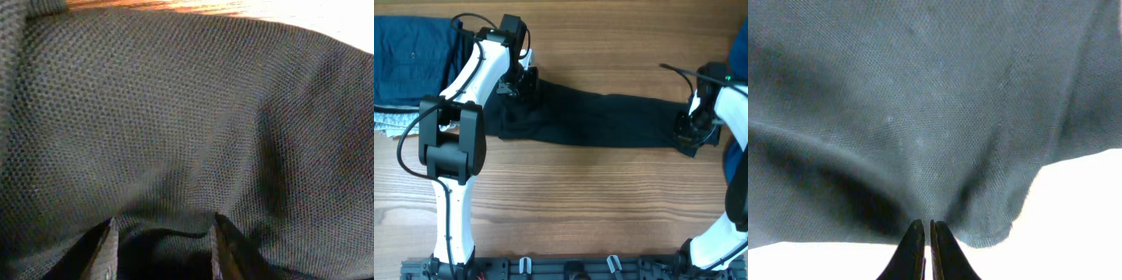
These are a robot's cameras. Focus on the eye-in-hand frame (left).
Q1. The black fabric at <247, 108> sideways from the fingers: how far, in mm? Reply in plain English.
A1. Compared with the fingertips, the black fabric at <247, 108> sits off to the side by 24 millimetres to the right.

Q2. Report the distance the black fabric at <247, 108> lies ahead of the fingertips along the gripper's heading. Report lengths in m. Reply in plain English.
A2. Along the tool axis, the black fabric at <247, 108> sits beyond the tool tip by 0.014 metres.

